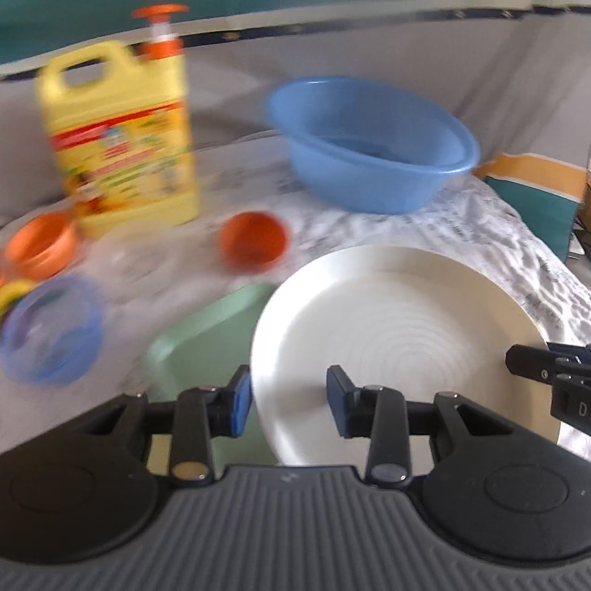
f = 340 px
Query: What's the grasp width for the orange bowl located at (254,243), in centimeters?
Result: 6.8
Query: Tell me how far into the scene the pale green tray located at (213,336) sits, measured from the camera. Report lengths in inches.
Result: 11.1
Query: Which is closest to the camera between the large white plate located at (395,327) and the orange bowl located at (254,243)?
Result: large white plate
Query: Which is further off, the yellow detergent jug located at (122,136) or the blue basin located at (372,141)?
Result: blue basin
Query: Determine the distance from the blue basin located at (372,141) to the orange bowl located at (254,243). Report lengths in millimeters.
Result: 306
